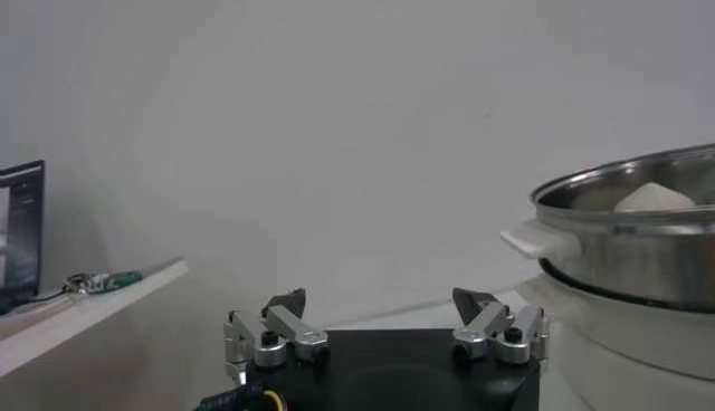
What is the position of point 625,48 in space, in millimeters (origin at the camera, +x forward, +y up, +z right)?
(612, 270, 446)

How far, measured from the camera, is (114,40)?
683mm

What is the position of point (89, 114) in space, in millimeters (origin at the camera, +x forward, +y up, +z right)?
(711, 185, -530)

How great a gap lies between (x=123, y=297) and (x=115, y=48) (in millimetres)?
488

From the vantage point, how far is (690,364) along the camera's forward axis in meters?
0.27

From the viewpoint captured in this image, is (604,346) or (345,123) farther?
(345,123)

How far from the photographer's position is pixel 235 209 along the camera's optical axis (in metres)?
0.72

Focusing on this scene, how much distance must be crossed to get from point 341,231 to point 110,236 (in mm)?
480

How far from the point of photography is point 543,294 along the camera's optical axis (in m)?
0.36

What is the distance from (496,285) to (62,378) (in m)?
0.96

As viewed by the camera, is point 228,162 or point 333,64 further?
point 228,162

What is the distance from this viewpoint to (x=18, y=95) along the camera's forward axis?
0.72m

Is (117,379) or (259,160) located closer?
(259,160)

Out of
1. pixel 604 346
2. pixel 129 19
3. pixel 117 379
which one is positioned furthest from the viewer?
pixel 117 379

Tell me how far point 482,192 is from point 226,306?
554 mm

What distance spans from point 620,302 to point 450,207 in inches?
15.90

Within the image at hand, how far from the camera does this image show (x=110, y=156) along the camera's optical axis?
0.72 meters

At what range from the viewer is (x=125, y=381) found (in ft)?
2.61

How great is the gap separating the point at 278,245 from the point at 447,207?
33.2 centimetres

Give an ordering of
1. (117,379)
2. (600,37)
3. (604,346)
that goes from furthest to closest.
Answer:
(117,379) > (600,37) > (604,346)

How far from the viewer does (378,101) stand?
66.1cm

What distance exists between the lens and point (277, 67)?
666 mm

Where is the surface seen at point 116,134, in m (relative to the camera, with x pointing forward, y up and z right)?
(0.713, 0.146, -0.479)
